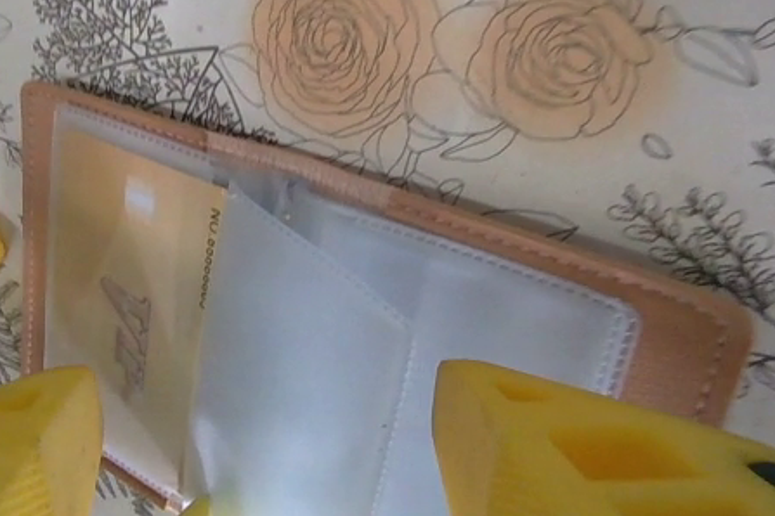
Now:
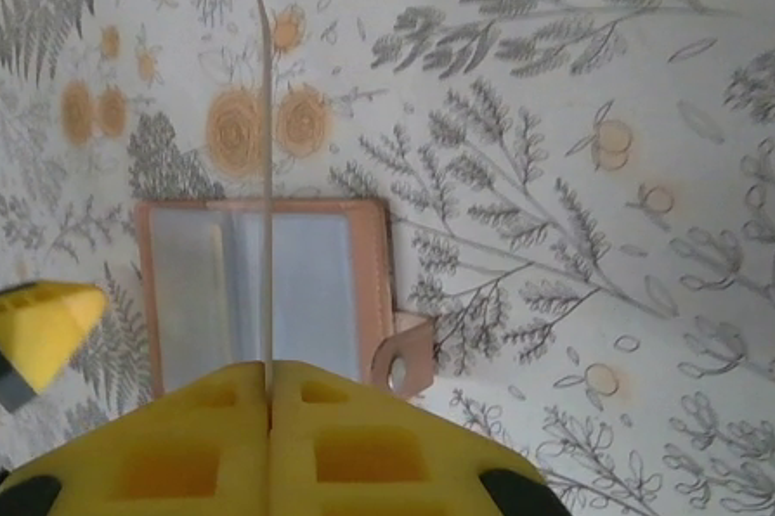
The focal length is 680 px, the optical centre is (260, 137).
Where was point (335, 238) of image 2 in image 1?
[595, 342]
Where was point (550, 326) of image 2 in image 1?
out of view
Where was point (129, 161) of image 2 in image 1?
[37, 31]
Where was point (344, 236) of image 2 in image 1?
[625, 346]
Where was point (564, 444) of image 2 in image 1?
out of view
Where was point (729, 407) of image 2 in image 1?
out of view
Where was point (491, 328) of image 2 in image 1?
out of view
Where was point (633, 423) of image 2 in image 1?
out of view
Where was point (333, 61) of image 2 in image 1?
out of view
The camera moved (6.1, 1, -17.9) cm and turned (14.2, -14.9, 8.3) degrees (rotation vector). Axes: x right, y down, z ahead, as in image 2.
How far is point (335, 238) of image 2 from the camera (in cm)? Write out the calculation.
Match in image 1: (595, 342)
Lens distortion: small
With the camera's turn undone = (595, 342) rotated by (-14.2, 14.9, -8.3) degrees = (971, 529)
Disparity in x = 971 - 335 = 636 px
Pixels from centre = 971 - 260 = 711 px
Depth = (focal length * move right - pixels from centre * move ahead) / disparity = (680 * 6.1 - 711 * (-17.9)) / 636 = (4148 - (-12726.9)) / 636 = 16874.9 / 636 = 26.5 cm
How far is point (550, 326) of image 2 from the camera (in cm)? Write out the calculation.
Match in image 1: out of view, so can't triangulate
Estimated depth ≈ 20.3 cm
